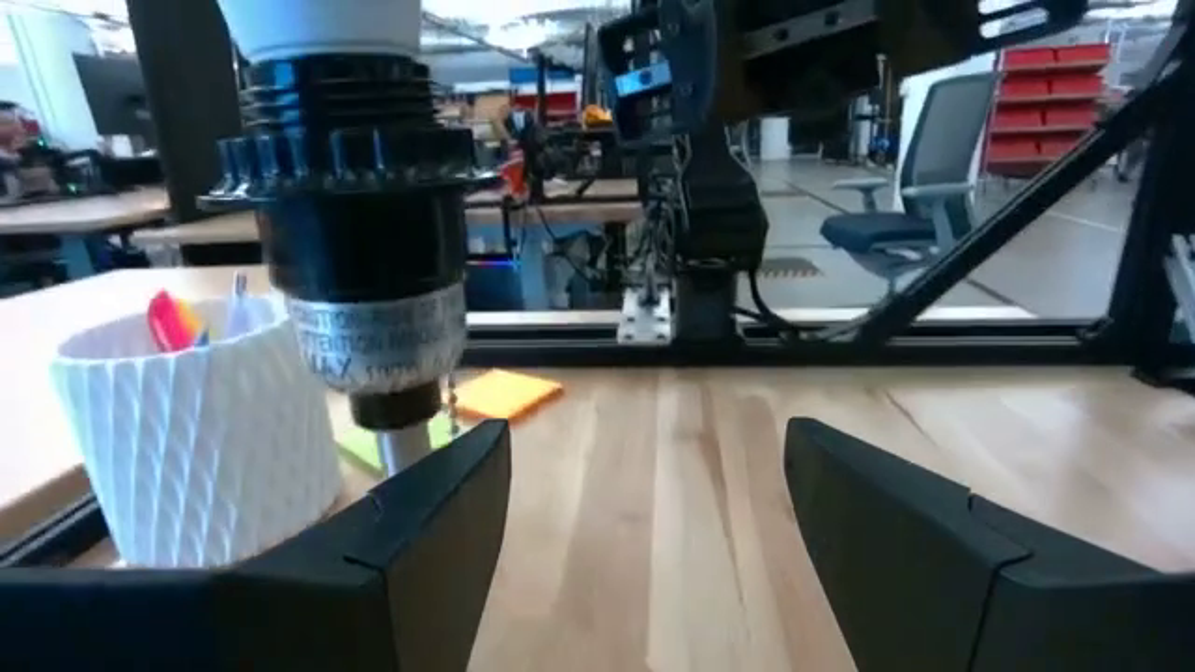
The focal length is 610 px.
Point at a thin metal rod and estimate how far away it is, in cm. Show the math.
Pixel: (404, 445)
Edge pixels: (380, 455), (429, 443)
Span in pixels = sqrt((429 - 380)^2 + (455 - 443)^2) = 50 px
Physical span: about 1.0 cm
Distance from the camera = focal length * physical span / span in pixels = 610 * 1.0 / 50 = 12.2 cm
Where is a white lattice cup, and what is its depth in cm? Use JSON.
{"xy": [200, 426], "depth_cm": 28.7}
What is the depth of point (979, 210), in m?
2.413
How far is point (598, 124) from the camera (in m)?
3.144
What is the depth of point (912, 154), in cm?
251.4
